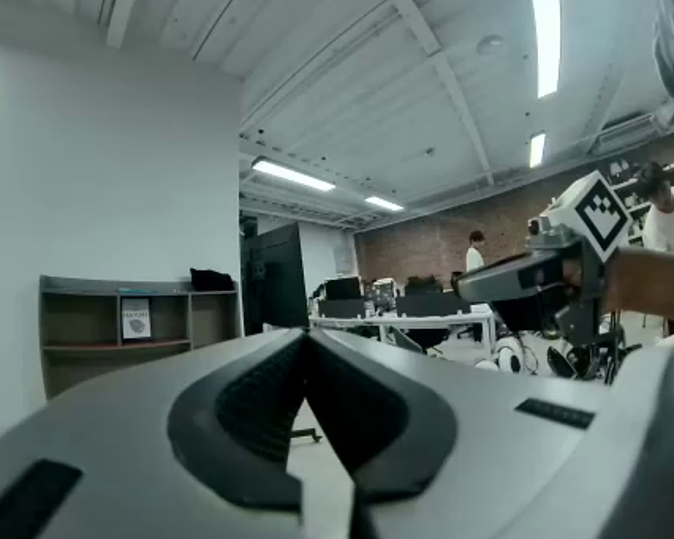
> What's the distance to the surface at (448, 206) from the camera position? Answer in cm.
approximately 486.2 cm
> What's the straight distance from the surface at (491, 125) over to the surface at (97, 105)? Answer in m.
approximately 3.950 m
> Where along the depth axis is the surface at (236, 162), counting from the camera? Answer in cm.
approximately 136.8 cm
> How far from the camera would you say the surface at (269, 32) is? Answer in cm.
approximately 106.1 cm
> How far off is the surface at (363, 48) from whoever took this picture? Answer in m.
approximately 1.325 m
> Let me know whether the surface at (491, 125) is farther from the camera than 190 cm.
yes
